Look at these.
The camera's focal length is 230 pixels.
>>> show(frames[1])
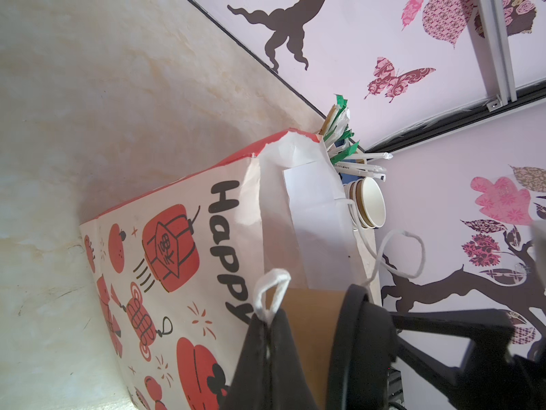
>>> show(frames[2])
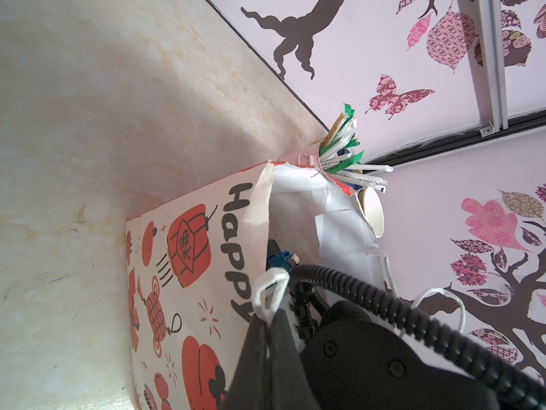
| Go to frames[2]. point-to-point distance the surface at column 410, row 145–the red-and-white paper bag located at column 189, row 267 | 99.8 cm |
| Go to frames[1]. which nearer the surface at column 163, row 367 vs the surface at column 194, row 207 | The surface at column 194, row 207 |
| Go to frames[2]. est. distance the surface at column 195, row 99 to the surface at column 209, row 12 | 20.5 cm |
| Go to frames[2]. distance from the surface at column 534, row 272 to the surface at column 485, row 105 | 45.6 cm |
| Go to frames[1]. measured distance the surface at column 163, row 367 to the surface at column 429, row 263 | 85.4 cm |
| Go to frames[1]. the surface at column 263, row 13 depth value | 51.2 cm |
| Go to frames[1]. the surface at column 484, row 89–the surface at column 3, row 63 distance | 109.0 cm |
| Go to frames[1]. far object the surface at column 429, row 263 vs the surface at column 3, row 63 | The surface at column 429, row 263 |
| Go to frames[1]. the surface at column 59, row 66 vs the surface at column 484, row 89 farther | The surface at column 484, row 89 |
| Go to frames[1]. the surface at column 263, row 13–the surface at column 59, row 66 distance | 42.5 cm |
